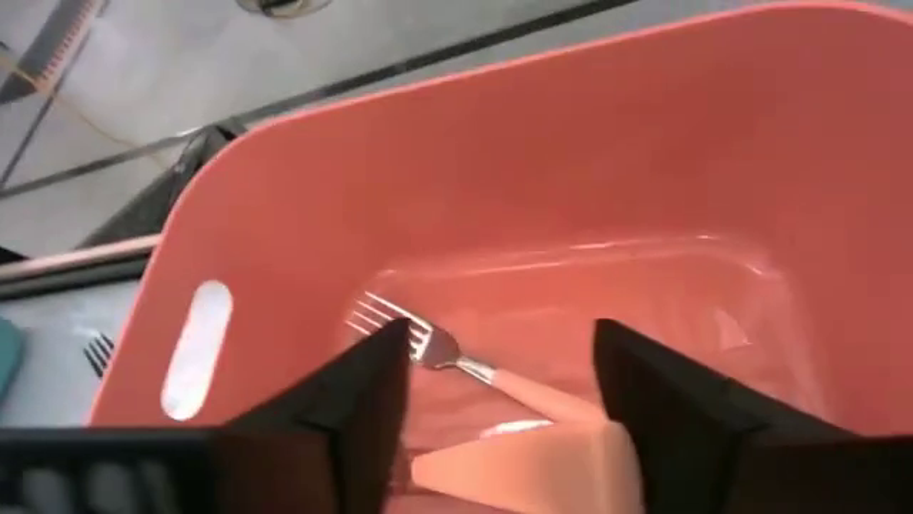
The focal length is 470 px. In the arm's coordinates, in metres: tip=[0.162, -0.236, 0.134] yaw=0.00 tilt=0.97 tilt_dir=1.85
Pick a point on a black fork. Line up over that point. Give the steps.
Black fork: pixel (96, 350)
Where the gripper would land: (583, 433)
Error right in the image ≈ -0.357 m
Error up in the image ≈ 0.083 m
Image right, in the arm's axes = (cos(yaw), sin(yaw)) = (cos(0.00), sin(0.00)) = (1.000, 0.000)
Image up, in the arm's axes = (-sin(yaw), cos(yaw)) = (0.000, 1.000)
Move = error right × image right + error up × image up = -0.357 × (1.000, 0.000) + 0.083 × (0.000, 1.000) = (-0.357, 0.083) m
Goal = tip + move = (0.162, -0.236) + (-0.357, 0.083) = (-0.195, -0.153) m
Distance to move = √((-0.357)² + 0.083²) = 0.367 m
Lined up to begin with (within 0.02 m)? 0.367 ≥ 0.02, so no
